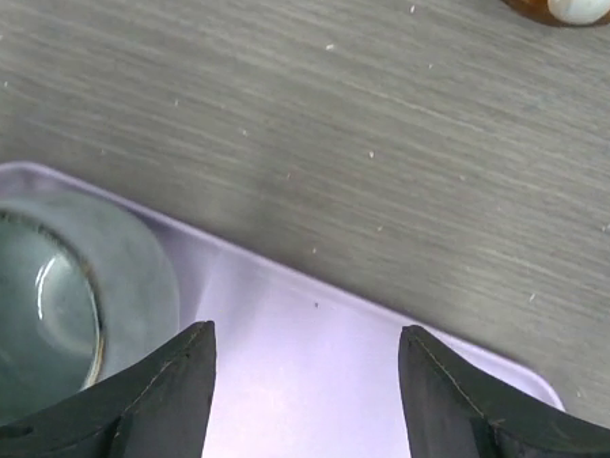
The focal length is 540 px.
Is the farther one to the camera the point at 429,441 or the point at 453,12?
the point at 453,12

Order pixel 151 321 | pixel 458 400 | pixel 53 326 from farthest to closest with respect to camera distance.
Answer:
pixel 53 326 > pixel 151 321 > pixel 458 400

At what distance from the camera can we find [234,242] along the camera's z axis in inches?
10.19

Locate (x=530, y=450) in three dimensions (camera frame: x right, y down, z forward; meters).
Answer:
(0.026, 0.025, 0.058)

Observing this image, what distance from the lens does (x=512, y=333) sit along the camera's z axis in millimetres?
251

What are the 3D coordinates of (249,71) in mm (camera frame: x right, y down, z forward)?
(-26, -74, 260)

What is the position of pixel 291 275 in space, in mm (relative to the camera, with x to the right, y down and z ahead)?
(-6, 22, 252)

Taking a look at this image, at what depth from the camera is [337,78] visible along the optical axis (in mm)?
258

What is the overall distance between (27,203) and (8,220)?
0.011 meters

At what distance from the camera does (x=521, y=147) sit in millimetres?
253

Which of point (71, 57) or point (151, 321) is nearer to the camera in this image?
point (151, 321)

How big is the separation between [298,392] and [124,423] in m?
0.183

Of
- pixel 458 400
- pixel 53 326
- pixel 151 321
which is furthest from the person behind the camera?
pixel 53 326

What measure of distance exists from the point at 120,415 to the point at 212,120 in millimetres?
197

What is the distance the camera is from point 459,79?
255mm

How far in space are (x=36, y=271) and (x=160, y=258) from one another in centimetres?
7.0

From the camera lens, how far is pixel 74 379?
0.225 metres

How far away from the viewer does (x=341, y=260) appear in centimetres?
25.6

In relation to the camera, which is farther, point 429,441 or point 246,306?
point 246,306

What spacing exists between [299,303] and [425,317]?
6.1 centimetres

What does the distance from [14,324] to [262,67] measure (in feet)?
0.532

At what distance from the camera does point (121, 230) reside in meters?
0.198

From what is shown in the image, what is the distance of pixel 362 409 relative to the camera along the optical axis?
0.251 m
